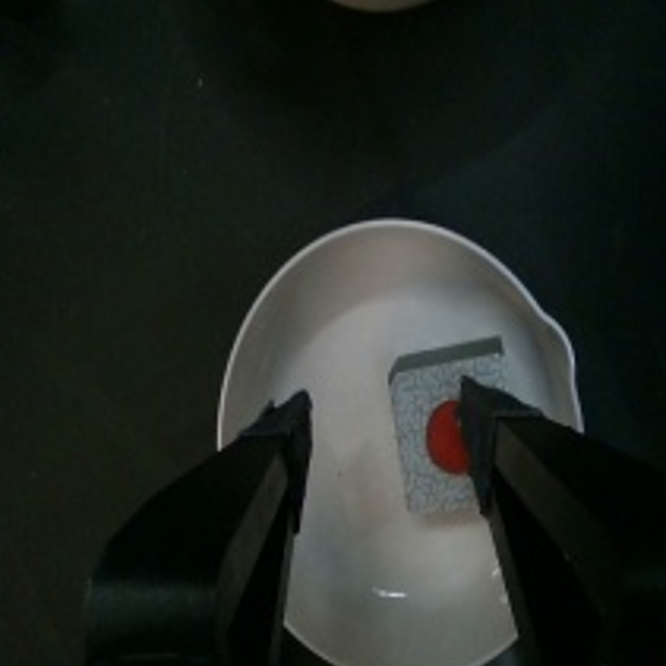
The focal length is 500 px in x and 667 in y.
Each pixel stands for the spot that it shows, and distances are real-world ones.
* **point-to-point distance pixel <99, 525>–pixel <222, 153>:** 129 millimeters
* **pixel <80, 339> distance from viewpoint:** 208 millimeters
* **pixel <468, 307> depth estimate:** 164 millimeters
